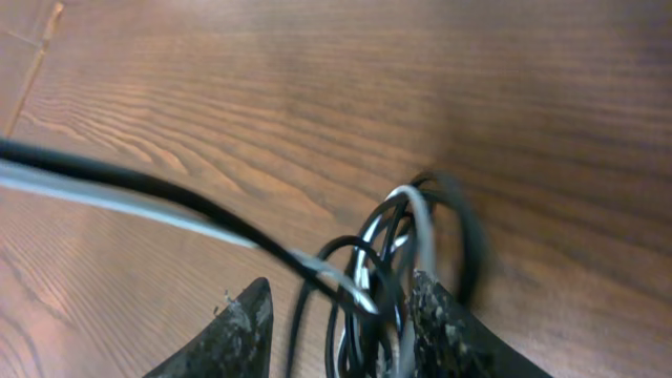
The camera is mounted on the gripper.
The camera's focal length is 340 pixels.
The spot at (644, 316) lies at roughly 13.6 cm from the camera.
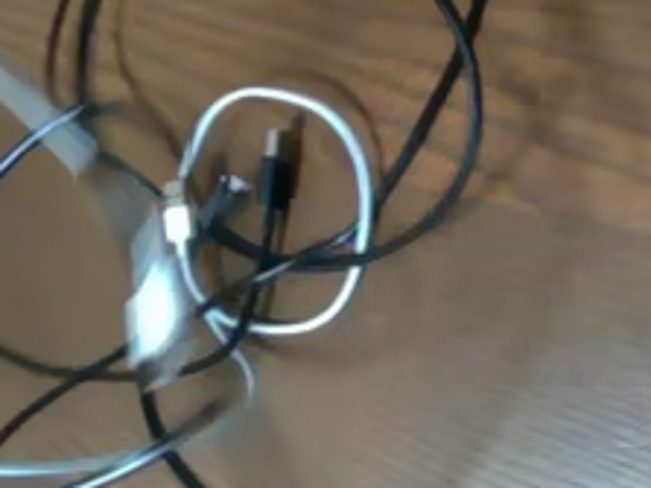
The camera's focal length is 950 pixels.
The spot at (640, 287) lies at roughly 29.9 cm from the camera.
